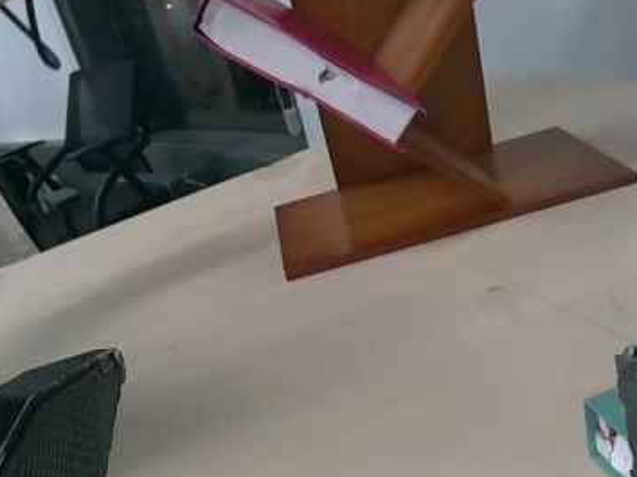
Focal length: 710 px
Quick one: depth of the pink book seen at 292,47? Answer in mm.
It's about 475 mm away.

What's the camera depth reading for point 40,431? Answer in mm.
Looks like 71 mm.

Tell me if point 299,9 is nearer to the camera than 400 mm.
No.

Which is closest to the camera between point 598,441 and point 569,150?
That's point 598,441.

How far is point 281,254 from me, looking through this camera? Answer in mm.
I'd say 617 mm.

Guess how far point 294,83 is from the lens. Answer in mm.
482 mm.

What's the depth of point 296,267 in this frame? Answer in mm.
Somewhere near 588 mm.

